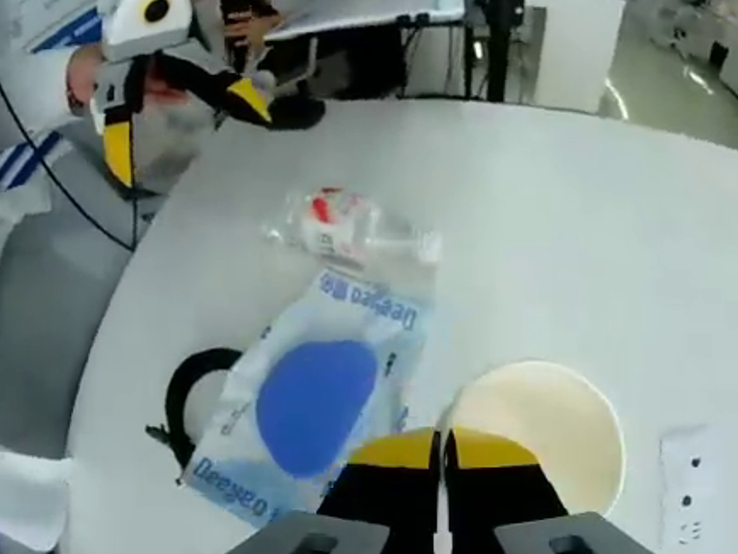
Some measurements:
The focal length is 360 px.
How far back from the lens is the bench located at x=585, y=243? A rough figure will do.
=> 30cm
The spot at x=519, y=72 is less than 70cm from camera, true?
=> nope
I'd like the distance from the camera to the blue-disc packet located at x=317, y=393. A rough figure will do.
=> 25cm
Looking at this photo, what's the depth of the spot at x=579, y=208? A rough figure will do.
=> 33cm
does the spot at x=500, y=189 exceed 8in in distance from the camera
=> yep
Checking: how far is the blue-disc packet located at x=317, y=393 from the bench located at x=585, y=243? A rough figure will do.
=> 28cm
